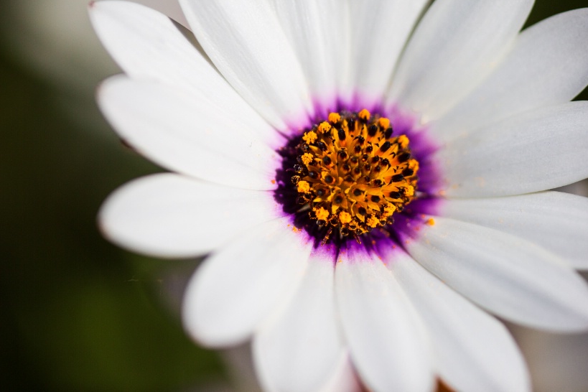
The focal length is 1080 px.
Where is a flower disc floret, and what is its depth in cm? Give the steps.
Pixel: (354, 174)
Edges: (323, 242), (386, 118)
Apparent size = sqrt((386 - 323)^2 + (242 - 118)^2) = 139 px
Real size: about 1.4 cm
Depth = focal length * real size / apparent size = 1080 * 1.4 / 139 = 10.9 cm
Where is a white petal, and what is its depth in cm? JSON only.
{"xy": [561, 227], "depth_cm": 9.9}
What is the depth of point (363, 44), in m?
0.108
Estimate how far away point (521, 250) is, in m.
0.100
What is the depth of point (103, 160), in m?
0.147
